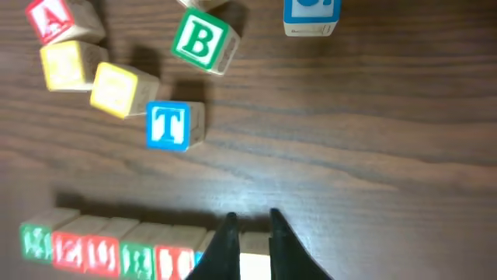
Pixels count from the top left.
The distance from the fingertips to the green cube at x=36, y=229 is twenty centimetres.
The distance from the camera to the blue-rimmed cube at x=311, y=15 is fourteen centimetres.
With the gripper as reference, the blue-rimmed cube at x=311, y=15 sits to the right.
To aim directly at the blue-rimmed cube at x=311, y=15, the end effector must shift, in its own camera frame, up.
